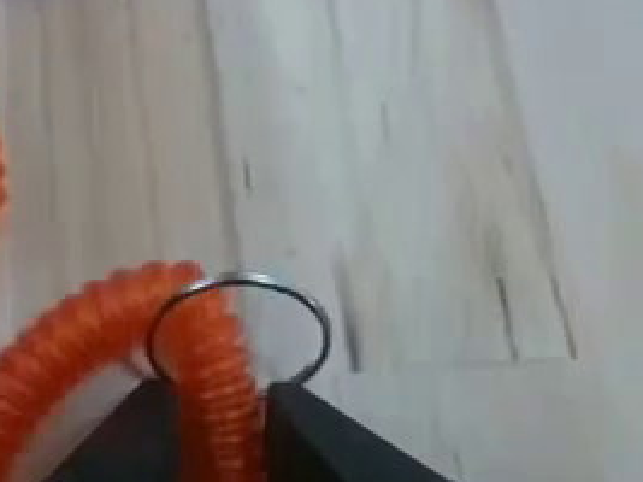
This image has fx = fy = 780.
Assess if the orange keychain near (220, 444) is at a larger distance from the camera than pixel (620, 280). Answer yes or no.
No

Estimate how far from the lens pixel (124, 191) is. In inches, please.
4.6 inches

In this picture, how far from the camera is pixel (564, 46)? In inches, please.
6.1 inches

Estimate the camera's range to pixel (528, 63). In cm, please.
15.2 centimeters

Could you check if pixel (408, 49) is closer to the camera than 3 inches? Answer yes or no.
No

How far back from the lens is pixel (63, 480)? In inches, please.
2.8 inches

